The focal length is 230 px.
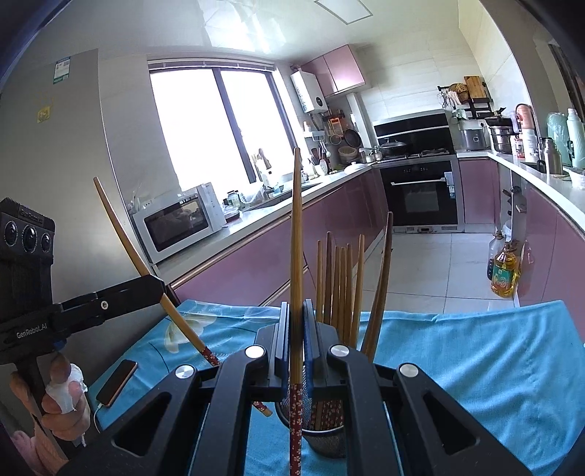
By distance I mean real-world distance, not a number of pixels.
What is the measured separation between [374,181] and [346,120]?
3.295ft

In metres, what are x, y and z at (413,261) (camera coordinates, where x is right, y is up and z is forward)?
(1.022, -0.069, 1.720)

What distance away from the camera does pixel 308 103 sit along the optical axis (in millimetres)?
2088

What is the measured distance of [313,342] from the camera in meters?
0.084

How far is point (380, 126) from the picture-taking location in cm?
219.0

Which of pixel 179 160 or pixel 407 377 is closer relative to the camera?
pixel 407 377

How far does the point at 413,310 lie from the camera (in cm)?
125.5

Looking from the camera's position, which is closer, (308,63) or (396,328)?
(396,328)

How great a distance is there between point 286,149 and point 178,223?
171.9 cm

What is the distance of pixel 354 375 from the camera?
0.065 metres

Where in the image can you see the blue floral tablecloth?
(475, 359)

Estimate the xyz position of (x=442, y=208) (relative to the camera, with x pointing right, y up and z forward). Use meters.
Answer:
(1.470, 0.442, 1.827)

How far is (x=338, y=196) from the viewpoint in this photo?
161.0 cm

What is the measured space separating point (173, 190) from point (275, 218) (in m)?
0.713

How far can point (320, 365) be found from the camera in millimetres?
75

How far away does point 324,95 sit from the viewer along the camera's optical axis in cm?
220.7

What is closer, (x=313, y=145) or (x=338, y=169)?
(x=313, y=145)

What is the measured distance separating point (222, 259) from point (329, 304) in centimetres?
76.6
